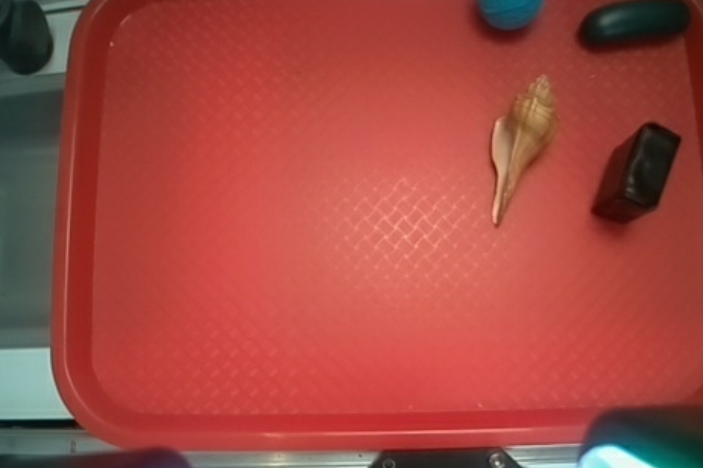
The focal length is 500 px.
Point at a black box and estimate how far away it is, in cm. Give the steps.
Location: (636, 172)
Opposite edges: (618, 222), (655, 123)
Apparent size = √((655 − 618)² + (222 − 123)²) = 106 px
Actual size ≈ 5.7 cm
Distance from the camera = focal length × actual size ÷ apparent size = 500 × 5.7 ÷ 106 = 26.9 cm
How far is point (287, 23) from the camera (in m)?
0.307
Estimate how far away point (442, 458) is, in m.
0.270
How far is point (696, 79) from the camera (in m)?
0.307
